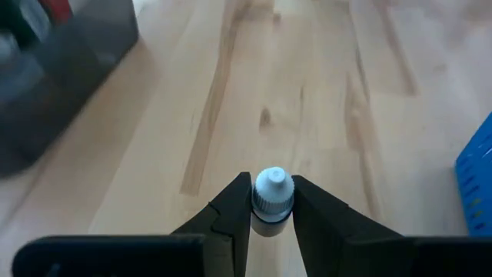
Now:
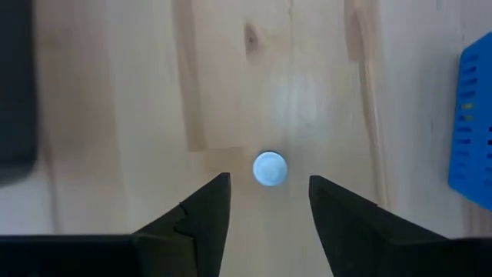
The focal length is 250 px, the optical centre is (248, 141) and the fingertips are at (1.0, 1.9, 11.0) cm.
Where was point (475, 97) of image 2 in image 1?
[479, 191]
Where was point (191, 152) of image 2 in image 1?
[182, 194]
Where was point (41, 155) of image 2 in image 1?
[37, 164]
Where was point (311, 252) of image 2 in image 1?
out of view
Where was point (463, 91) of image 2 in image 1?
[466, 191]
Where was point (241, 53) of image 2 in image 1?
[254, 125]
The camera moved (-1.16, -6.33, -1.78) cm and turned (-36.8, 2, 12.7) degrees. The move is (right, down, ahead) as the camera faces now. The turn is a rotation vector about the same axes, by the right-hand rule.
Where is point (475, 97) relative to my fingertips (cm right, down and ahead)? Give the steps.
In image 1: (479, 191)
Lens distortion: small
Without the rotation = (479, 191) rotated by (36.8, -2, -12.7) degrees = (485, -38)
Shift in y = -38 - 97 = -135 px
Pixels from centre = -38 - 141 = -179 px
Depth = (focal length * move down - pixels from centre * move ahead) / shift = (250 * (-6.33) - (-179) * (-1.78)) / (-135) = (-1582.5 - 318.62) / (-135) = -1901.12 / (-135) = 14.1 cm
Right of the camera ≈ 13.0 cm
Down from the camera ≈ -2.5 cm
Offset = (right, down, depth) - fingertips = (13.0, -2.5, 14.1) - (1.0, 1.9, 11.0) = (12.0, -4.4, 3.1) cm
Would the fingertips close on that exact spot? no
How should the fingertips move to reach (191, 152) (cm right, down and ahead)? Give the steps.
In image 1: (182, 194)
Lens distortion: small
Without the rotation = (182, 194) rotated by (36.8, -2, -12.7) degrees = (163, 43)
Shift in y = 43 - 152 = -109 px
Pixels from centre = 43 - 141 = -98 px
Depth = (focal length * move down - pixels from centre * move ahead) / shift = (250 * (-6.33) - (-98) * (-1.78)) / (-109) = (-1582.5 - 174.44) / (-109) = -1756.94 / (-109) = 16.1 cm
Right of the camera = (x - centre x) * depth / focal length = (191 - 248) * 16.1 / 250 = -3.7 cm
Down from the camera = (y - centre y) * depth / focal length = (152 - 141) * 16.1 / 250 = 0.7 cm
Offset = (right, down, depth) - fingertips = (-3.7, 0.7, 16.1) - (1.0, 1.9, 11.0) = (-4.7, -1.2, 5.1) cm
Would the fingertips close on that exact spot? no
